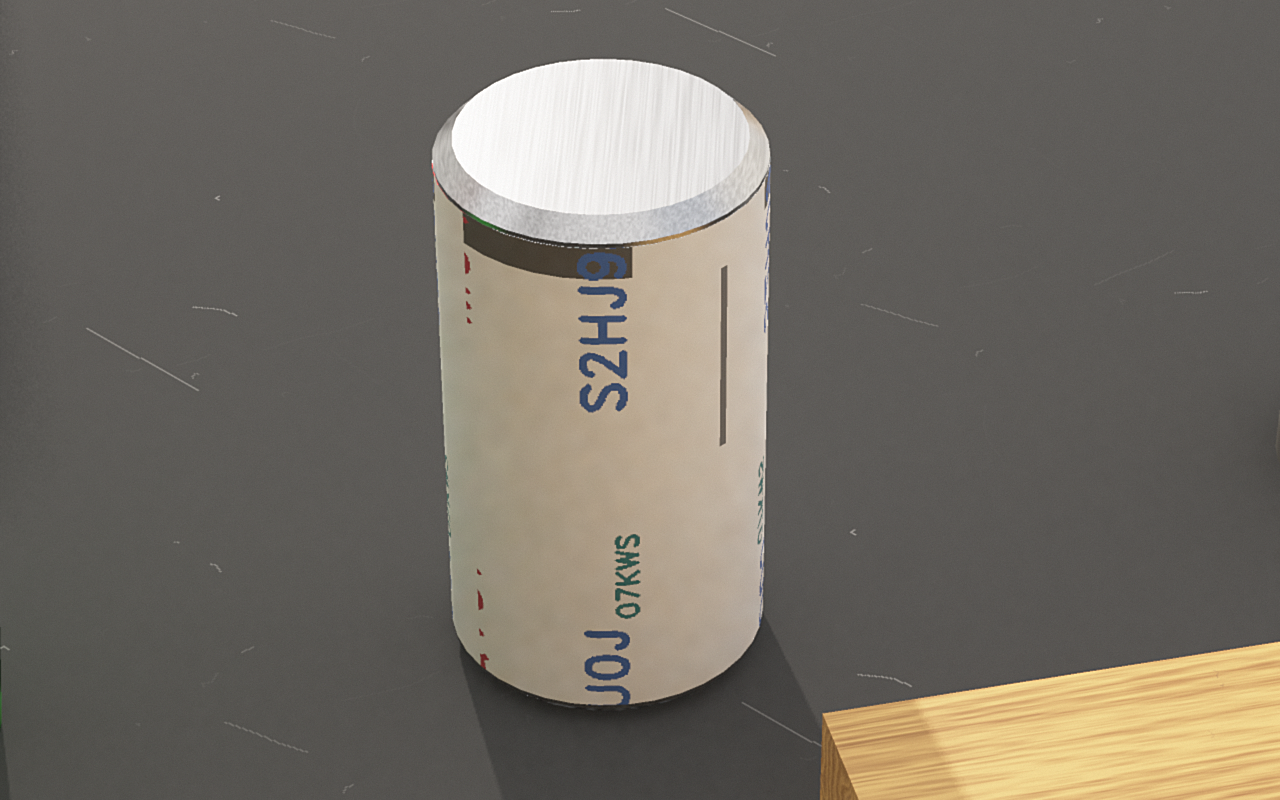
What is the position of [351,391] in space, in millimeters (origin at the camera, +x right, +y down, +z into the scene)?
(-67, -2, 856)

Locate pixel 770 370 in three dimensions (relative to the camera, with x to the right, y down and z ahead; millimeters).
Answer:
(31, -7, 862)

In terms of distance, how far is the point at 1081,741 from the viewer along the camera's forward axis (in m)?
0.675

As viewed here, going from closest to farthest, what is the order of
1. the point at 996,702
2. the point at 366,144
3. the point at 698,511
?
the point at 996,702, the point at 698,511, the point at 366,144

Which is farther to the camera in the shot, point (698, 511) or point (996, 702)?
point (698, 511)

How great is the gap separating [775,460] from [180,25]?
253 millimetres

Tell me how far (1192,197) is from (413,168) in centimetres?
19.7

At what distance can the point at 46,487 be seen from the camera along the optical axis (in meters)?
0.826

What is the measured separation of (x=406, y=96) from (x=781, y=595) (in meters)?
0.230

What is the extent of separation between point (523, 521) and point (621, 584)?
0.078 ft

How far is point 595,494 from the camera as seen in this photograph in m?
0.724

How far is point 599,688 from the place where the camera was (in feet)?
2.470

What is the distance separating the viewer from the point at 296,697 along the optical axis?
766 millimetres

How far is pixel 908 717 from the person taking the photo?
681 mm

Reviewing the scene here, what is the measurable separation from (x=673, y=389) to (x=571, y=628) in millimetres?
61

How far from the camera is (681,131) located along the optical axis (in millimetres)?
715

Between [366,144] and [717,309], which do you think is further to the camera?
[366,144]

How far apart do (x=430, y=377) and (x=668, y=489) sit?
146mm

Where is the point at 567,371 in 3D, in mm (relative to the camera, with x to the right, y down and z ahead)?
(-14, -5, 707)

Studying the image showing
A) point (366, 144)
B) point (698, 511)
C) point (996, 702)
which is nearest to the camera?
point (996, 702)

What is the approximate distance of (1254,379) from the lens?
0.857m

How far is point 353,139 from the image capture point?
947 millimetres
